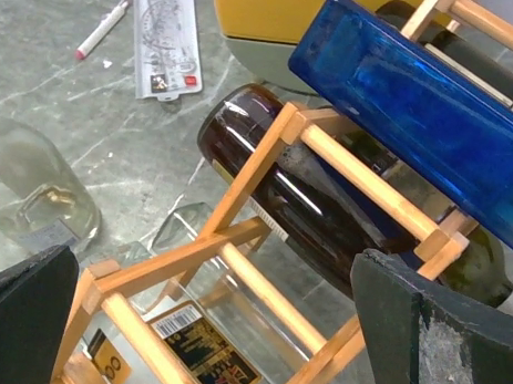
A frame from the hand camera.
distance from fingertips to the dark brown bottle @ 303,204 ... 0.191 m
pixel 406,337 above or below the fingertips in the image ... Below
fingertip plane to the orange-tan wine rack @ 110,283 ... 0.047 m
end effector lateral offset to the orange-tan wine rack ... Left 0.058 m
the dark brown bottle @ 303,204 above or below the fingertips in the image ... Above
